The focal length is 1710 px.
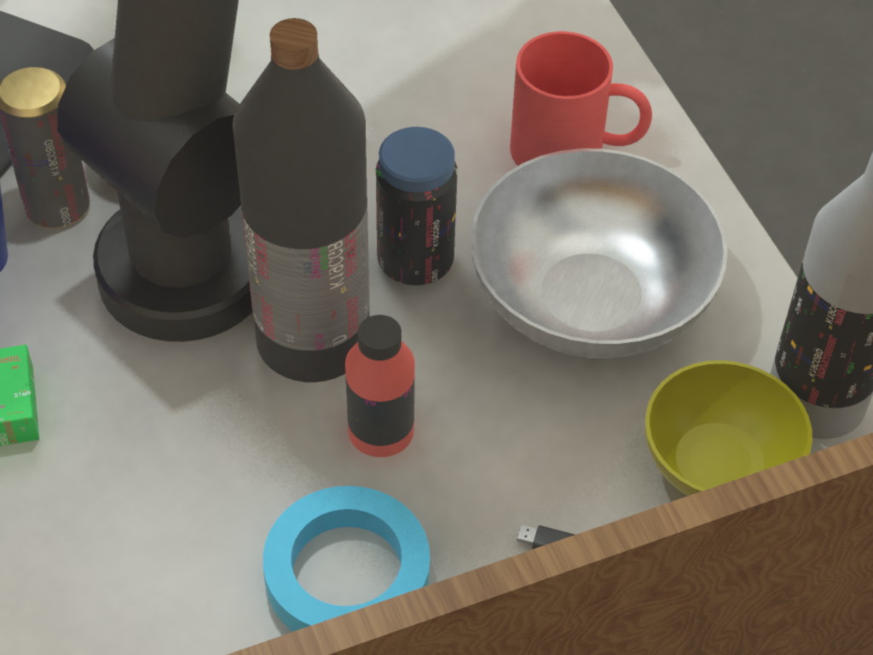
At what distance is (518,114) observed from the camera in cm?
138.8

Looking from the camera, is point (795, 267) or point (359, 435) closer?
point (359, 435)

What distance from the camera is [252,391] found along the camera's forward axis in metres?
1.285

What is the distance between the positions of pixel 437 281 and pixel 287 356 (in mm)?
151

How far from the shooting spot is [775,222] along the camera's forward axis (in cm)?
253.6

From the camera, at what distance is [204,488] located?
48.47 inches

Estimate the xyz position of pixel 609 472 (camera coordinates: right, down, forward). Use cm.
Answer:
(12.6, 10.6, 124.5)

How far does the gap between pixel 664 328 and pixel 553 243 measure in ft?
0.405

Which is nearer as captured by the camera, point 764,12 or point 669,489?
point 669,489

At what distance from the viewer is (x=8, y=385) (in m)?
1.248

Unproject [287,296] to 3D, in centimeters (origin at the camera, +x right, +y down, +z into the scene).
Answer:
(-10.5, -2.2, 121.1)

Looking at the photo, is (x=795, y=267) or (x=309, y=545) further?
(x=795, y=267)

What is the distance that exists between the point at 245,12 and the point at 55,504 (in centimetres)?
53.0

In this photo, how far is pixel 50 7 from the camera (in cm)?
154.0

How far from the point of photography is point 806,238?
2.517 metres

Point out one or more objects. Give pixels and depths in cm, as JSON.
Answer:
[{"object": "jar", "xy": [416, 205], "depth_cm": 126.9}, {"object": "bowl", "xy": [598, 252], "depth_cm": 136.9}]

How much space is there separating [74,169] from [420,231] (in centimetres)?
28.1

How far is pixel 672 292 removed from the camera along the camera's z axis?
4.380ft
